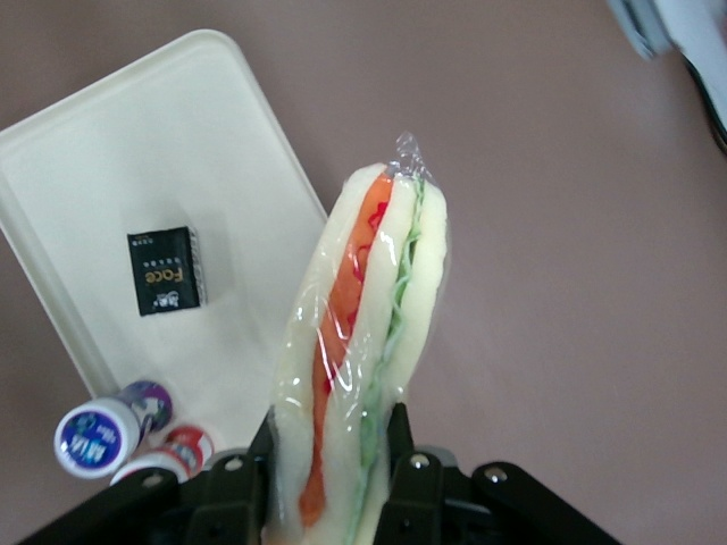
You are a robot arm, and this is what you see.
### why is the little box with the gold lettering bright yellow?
it isn't yellow, the little box with gold lettering is black.

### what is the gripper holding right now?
it's holding a sandwich-like roll with an orange-red filling, wrapped in clear plastic.

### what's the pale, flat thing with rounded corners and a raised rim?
a white tray

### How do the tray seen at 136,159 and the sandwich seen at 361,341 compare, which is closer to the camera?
sandwich

